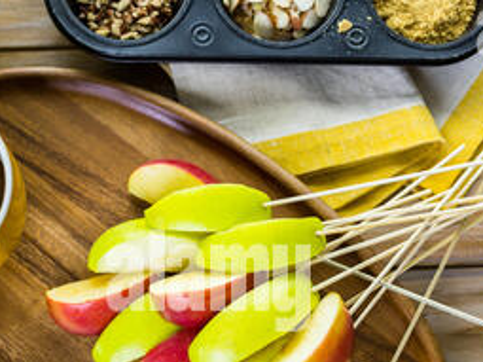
Estimate the camera's range to the wooden skewer stick at (x=425, y=175).
Estimated at 64.7 cm.
How far does the yellow napkin at (x=317, y=118) sit from the wooden skewer stick at (x=425, y=175)?
roughly 9.6 cm
If I'm looking through this camera, how far away is the yellow napkin at (x=317, y=118)?
Estimated at 71.8 cm.
